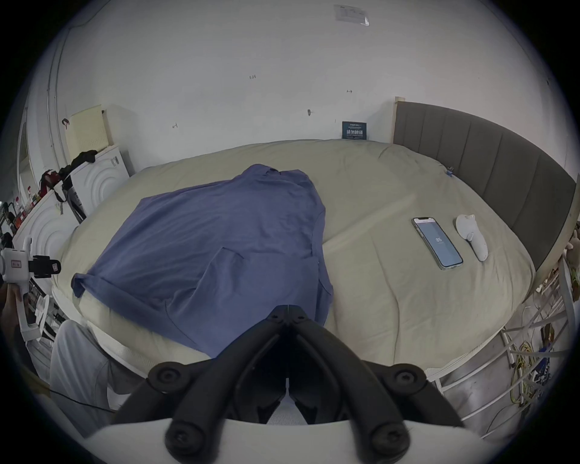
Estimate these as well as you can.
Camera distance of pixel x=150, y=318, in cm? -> Approx. 17.8 centimeters
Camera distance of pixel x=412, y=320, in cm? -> Approx. 17.5 centimeters
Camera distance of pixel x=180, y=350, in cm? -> Approx. 16.2 centimeters
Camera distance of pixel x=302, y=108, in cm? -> Approx. 91.2 centimeters
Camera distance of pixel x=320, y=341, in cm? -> Approx. 6.6 centimeters
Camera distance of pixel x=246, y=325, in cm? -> Approx. 18.8 centimeters
